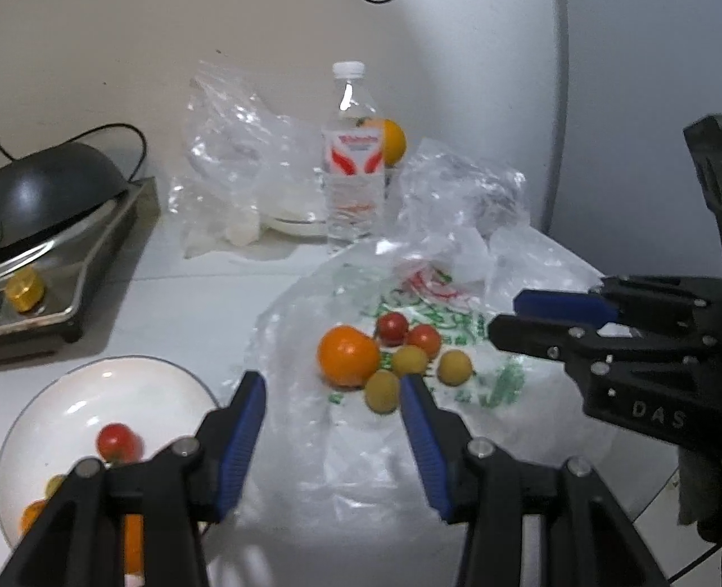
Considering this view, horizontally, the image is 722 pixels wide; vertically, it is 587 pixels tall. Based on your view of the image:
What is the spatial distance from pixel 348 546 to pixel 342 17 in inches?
29.47

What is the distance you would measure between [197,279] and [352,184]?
20.7 centimetres

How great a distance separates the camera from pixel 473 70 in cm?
63.1

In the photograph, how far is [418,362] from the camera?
0.792 ft

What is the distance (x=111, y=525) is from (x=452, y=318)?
0.295 meters

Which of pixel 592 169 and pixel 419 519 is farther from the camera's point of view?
pixel 592 169

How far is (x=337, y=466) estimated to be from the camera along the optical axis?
0.613ft

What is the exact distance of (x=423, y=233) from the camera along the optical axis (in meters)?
0.308

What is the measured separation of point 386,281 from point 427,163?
5.06 inches

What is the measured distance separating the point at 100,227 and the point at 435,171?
1.223 feet

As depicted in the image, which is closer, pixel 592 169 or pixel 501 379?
pixel 501 379

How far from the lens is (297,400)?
8.07 inches

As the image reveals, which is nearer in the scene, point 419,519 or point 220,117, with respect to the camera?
point 419,519

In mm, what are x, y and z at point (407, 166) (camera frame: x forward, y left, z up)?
(330, -48, 128)

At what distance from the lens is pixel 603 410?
85mm

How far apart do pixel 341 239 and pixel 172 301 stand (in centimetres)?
19.8

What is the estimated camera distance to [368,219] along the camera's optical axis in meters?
0.365

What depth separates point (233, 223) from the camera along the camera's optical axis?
408mm

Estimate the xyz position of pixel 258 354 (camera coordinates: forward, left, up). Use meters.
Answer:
(0.198, 0.061, -0.037)

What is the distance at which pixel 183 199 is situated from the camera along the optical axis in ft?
1.202

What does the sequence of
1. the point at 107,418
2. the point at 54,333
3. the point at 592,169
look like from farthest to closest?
the point at 592,169 → the point at 54,333 → the point at 107,418

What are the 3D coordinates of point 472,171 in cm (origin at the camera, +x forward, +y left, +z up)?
(31.3, -11.2, 11.9)

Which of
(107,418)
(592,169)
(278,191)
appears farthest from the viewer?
(592,169)
